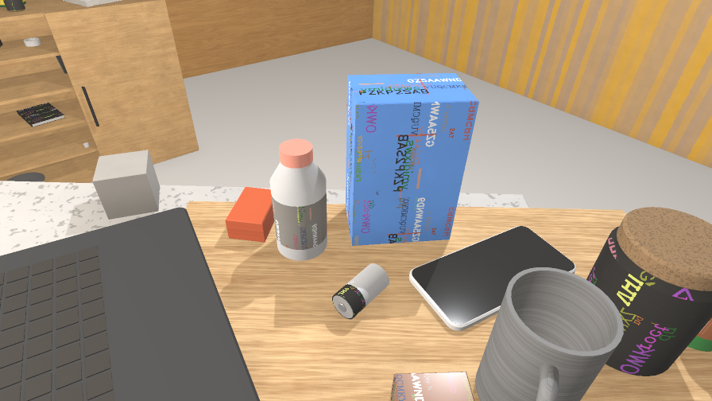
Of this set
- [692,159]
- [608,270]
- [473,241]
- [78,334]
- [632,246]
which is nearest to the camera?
[632,246]

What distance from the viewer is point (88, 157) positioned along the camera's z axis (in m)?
1.971

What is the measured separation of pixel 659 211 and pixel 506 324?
0.161 metres

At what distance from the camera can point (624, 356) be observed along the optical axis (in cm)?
32.1

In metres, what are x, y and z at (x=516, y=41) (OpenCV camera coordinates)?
(0.992, -0.982, 2.611)

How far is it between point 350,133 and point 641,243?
0.250 metres

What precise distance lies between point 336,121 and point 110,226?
1975 millimetres

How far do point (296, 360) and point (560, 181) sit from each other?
1.883m

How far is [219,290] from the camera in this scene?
0.392 m

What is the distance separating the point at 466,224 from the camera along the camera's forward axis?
1.565ft

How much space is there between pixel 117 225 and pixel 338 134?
184.0cm

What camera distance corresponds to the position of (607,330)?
0.868 ft

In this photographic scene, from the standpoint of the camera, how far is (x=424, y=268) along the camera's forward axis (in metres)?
0.410

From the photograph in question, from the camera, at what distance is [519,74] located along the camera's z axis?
2.673 metres

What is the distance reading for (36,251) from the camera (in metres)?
0.410

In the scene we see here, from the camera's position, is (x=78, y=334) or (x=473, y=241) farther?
(x=473, y=241)

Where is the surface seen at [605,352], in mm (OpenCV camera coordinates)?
(140, 85, 236)

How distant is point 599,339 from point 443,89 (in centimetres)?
23.0

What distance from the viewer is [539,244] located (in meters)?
0.441

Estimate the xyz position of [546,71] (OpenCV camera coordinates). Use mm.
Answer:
(1141, -774, 2528)

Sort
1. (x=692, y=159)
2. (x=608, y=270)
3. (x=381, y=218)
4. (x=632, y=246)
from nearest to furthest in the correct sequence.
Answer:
(x=632, y=246) → (x=608, y=270) → (x=381, y=218) → (x=692, y=159)

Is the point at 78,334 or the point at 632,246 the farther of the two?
the point at 78,334

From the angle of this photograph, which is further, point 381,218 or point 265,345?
point 381,218
